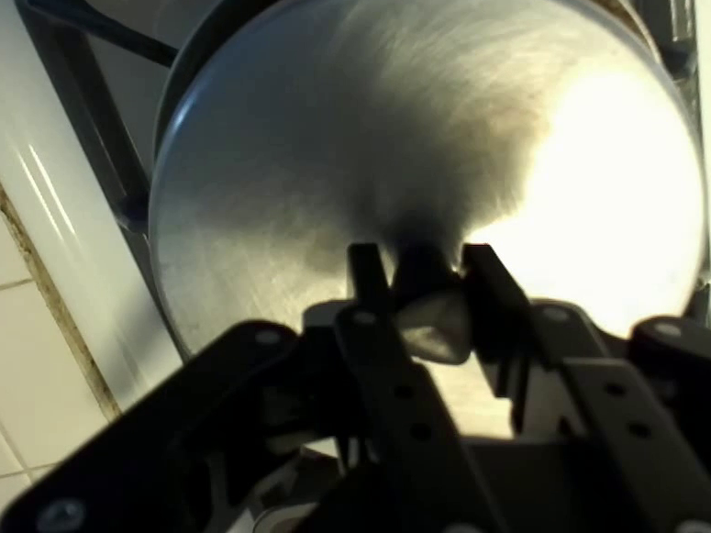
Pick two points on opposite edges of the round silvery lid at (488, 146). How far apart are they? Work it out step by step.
Actual span ≈ 14.1 cm
Opposite edges: (158, 159), (695, 139)
Span in pixels = √((695 - 158)² + (159 - 139)²) = 537 px
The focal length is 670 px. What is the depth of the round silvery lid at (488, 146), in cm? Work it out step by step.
Depth = focal length × actual span / span in pixels = 670 × 14.1 / 537 = 17.6 cm
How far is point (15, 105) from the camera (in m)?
0.296
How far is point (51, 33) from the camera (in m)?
0.284
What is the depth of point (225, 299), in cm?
19.7
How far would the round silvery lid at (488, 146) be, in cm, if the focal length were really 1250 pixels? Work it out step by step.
Depth = focal length × actual span / span in pixels = 1250 × 14.1 / 537 = 32.8 cm
